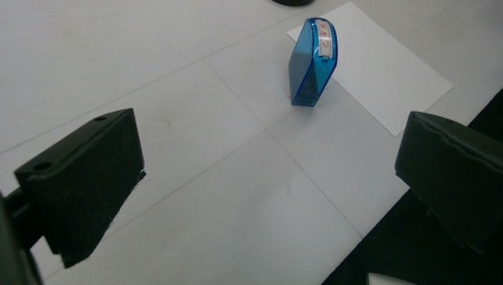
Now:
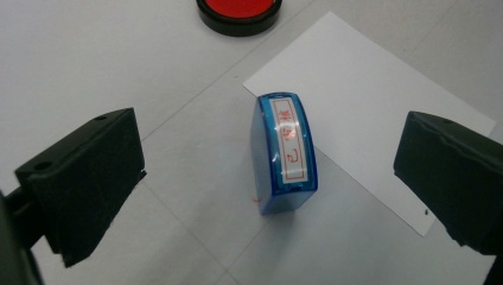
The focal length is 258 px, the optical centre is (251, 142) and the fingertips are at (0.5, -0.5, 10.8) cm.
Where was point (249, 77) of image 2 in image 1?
[292, 29]
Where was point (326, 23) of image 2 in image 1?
[347, 8]
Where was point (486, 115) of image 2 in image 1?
[448, 81]
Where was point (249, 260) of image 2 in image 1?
[281, 127]
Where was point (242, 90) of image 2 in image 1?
[286, 37]
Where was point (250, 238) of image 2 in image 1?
[283, 115]
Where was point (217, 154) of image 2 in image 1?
[266, 68]
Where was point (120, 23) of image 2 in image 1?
out of view
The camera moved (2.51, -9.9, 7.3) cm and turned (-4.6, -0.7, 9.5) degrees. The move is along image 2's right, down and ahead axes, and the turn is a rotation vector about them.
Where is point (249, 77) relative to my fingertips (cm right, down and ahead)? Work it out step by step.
Same point in image 1: (292, 29)
Lens distortion: small
Corrected for the turn = (292, 29) rotated by (4.6, 0.7, -9.5) degrees = (275, -3)
Parallax in y = -3 - 77 = -80 px
Pixels from centre = -3 - 142 = -145 px
Depth = (focal length * move down - pixels from centre * move ahead) / parallax = (258 * (-9.9) - (-145) * 7.3) / (-80) = (-2554.2 - (-1058.5)) / (-80) = -1495.7 / (-80) = 18.7 cm
Right of the camera = (x - centre x) * depth / focal length = (249 - 251) * 18.7 / 258 = -0.1 cm
Down from the camera = (y - centre y) * depth / focal length = (77 - 142) * 18.7 / 258 = -4.7 cm
Offset = (right, down, depth) - fingertips = (-0.1, -4.7, 18.7) - (0.5, -0.5, 10.8) = (-0.6, -4.2, 7.9) cm
Would the fingertips close on that exact spot? no
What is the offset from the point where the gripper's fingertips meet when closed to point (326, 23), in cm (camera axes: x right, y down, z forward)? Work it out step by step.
Same point in image 1: (347, 8)
Lens distortion: small
Corrected for the turn = (347, 8) rotated by (4.6, 0.7, -9.5) degrees = (329, -35)
Parallax in y = -35 - 23 = -58 px
Pixels from centre = -35 - 142 = -177 px
Depth = (focal length * move down - pixels from centre * move ahead) / parallax = (258 * (-9.9) - (-177) * 7.3) / (-58) = (-2554.2 - (-1292.1)) / (-58) = -1262.1 / (-58) = 21.8 cm
Right of the camera = (x - centre x) * depth / focal length = (326 - 251) * 21.8 / 258 = 6.3 cm
Down from the camera = (y - centre y) * depth / focal length = (23 - 142) * 21.8 / 258 = -10.1 cm
Offset = (right, down, depth) - fingertips = (6.3, -10.1, 21.8) - (0.5, -0.5, 10.8) = (5.8, -9.6, 11.0) cm
Would the fingertips close on that exact spot? no
